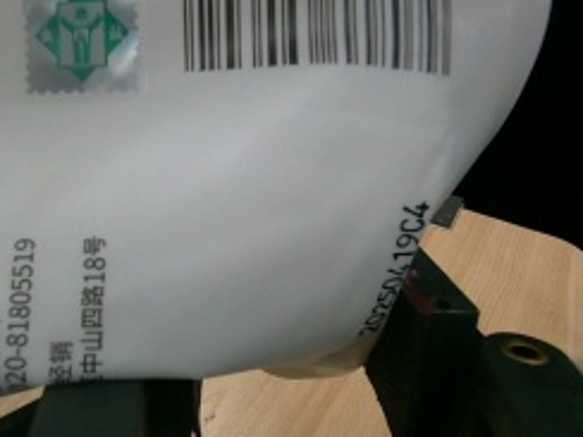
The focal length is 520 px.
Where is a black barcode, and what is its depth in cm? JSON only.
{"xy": [283, 8], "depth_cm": 6.2}
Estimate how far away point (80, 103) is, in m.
0.063
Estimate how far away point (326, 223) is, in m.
0.062
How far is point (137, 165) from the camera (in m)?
0.061
